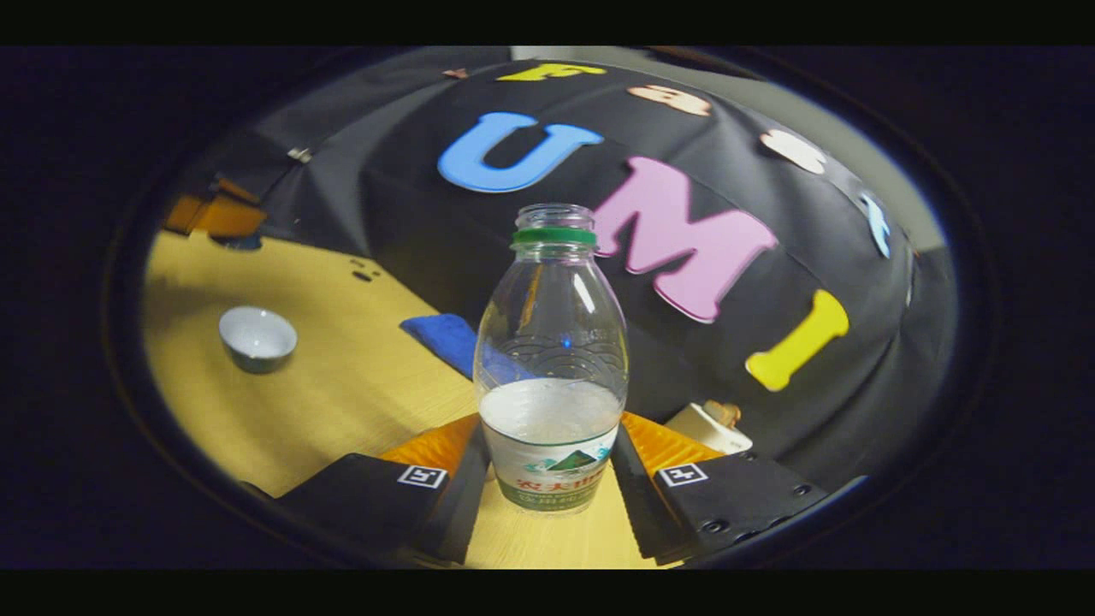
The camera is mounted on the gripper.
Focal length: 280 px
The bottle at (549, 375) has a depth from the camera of 9.7 cm.
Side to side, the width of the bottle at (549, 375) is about 6.0 cm.
